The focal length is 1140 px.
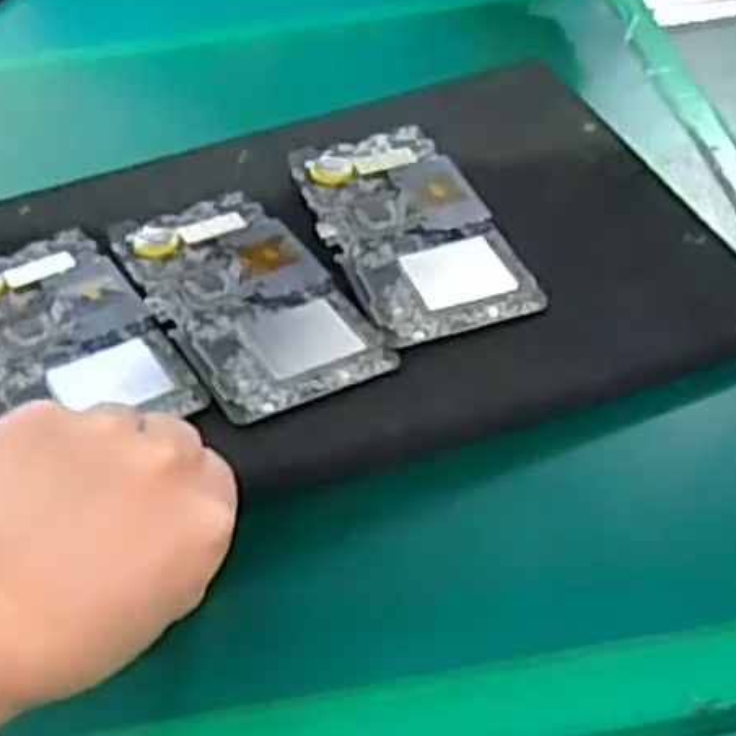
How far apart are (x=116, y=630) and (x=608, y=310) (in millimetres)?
246

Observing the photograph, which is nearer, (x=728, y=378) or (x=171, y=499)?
(x=171, y=499)

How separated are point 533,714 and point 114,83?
56.2 cm

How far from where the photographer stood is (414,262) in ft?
1.628

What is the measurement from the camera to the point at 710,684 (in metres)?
0.363

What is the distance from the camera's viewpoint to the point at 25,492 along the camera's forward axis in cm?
32.0

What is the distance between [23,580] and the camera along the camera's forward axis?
0.314m

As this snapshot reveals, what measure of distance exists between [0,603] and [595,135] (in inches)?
14.89

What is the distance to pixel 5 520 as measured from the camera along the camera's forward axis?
1.042 feet

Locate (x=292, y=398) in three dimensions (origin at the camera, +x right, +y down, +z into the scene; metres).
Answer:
(-0.029, 0.011, 0.441)

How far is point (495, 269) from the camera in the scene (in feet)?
1.596

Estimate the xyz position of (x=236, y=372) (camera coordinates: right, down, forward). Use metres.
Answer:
(-0.051, 0.002, 0.450)

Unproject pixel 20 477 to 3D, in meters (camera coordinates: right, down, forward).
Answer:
(-0.096, 0.030, 0.322)

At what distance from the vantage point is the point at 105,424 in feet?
1.081

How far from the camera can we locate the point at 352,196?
53.7 cm

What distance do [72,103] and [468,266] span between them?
1.272ft

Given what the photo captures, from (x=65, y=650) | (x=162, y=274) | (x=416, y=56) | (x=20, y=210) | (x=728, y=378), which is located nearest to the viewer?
(x=65, y=650)

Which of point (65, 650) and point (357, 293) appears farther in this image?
point (357, 293)

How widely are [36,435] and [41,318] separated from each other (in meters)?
0.178

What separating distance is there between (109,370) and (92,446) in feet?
0.454

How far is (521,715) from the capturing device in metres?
0.363

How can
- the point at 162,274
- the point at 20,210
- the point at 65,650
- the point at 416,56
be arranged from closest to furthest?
the point at 65,650, the point at 162,274, the point at 20,210, the point at 416,56
